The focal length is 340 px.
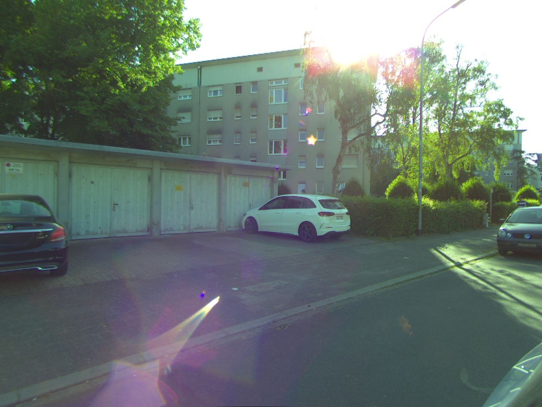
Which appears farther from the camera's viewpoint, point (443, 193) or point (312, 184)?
point (312, 184)

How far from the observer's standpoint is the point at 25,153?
892cm

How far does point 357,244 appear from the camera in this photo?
10634 mm

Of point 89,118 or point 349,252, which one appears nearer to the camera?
point 349,252

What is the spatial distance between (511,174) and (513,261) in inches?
3116

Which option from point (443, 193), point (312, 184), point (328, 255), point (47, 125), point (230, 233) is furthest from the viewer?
point (312, 184)

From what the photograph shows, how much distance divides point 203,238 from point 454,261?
727 cm

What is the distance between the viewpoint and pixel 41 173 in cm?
929

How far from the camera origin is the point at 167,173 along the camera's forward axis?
11.9 meters

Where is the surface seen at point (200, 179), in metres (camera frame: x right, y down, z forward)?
(-2.73, -0.88, 12.79)

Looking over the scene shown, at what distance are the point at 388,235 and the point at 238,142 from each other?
26816 millimetres

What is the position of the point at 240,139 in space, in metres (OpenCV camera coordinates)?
(-3.37, -6.80, 37.10)

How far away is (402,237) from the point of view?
12.4 m

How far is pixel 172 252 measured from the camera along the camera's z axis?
8.64 meters

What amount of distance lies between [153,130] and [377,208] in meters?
14.1

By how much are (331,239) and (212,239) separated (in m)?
4.00

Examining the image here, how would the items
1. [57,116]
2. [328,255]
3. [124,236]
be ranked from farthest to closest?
[57,116] > [124,236] > [328,255]

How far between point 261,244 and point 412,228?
21.8 ft

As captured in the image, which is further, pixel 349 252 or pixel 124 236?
pixel 124 236

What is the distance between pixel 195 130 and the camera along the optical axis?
3853 centimetres

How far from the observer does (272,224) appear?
12269 millimetres

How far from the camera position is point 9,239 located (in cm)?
479

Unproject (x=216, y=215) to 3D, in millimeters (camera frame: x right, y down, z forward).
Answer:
(-2174, 476, 13364)
